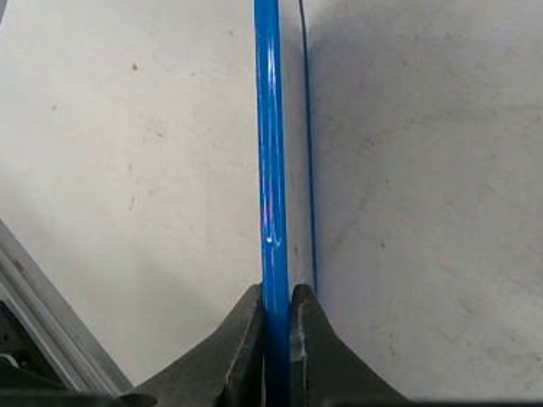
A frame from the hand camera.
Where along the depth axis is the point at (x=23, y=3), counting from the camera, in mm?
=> It's about 598 mm away.
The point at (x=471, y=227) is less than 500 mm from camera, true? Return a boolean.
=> True
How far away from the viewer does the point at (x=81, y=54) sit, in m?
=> Close to 0.518 m.
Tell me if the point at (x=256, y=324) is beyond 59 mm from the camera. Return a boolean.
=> True
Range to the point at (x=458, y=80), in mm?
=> Around 286 mm.
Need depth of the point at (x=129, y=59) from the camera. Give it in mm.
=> Its depth is about 471 mm.
